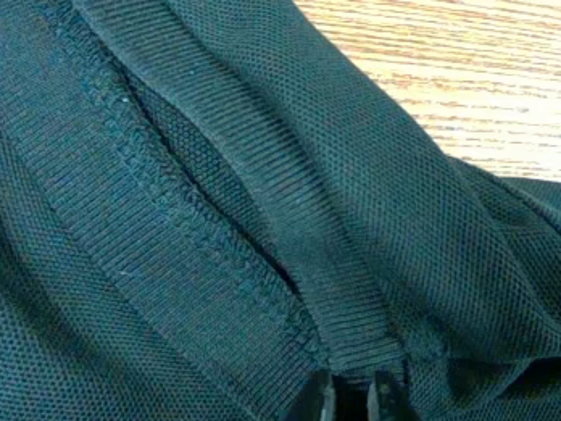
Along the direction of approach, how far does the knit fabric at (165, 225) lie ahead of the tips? roughly 0.020 metres
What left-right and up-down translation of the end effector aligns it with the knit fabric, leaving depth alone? left: 0.037 metres, up: 0.025 metres
